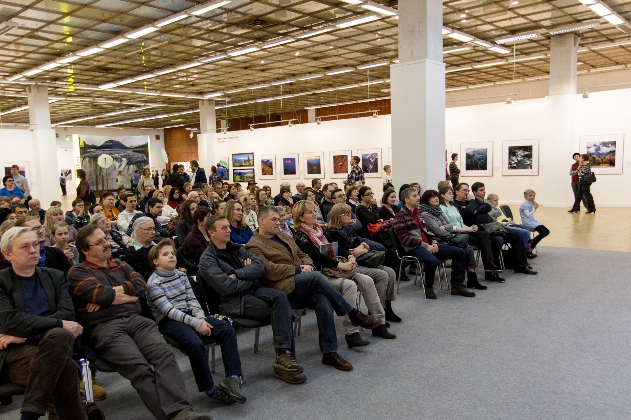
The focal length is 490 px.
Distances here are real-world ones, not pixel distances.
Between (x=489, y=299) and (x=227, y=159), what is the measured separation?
17.2 m

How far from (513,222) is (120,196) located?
6706mm

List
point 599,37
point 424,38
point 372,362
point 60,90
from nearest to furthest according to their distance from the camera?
point 372,362 → point 424,38 → point 599,37 → point 60,90

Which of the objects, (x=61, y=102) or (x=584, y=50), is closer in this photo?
(x=584, y=50)

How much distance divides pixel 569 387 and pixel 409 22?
21.8 feet

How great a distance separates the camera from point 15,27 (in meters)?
10.4

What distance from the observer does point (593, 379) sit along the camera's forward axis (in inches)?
144

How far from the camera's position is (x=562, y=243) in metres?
9.40

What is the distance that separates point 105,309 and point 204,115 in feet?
67.9

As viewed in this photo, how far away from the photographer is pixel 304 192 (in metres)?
8.26

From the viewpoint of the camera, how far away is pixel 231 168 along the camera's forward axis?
2149 cm

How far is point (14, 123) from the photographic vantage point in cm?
3067

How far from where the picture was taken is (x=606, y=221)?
12.3 metres

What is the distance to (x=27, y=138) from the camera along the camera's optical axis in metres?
17.6

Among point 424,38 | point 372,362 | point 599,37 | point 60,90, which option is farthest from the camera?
point 60,90

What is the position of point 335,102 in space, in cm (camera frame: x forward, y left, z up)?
(2797, -111, 605)

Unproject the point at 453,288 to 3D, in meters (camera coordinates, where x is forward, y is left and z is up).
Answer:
(6.13, -1.70, -0.97)

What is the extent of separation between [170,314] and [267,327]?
1879 mm

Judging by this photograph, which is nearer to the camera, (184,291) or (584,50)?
(184,291)

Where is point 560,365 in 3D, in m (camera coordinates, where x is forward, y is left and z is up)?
(3.91, -1.91, -1.22)

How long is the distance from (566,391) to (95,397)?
10.9 ft

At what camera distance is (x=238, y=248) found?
13.1 ft
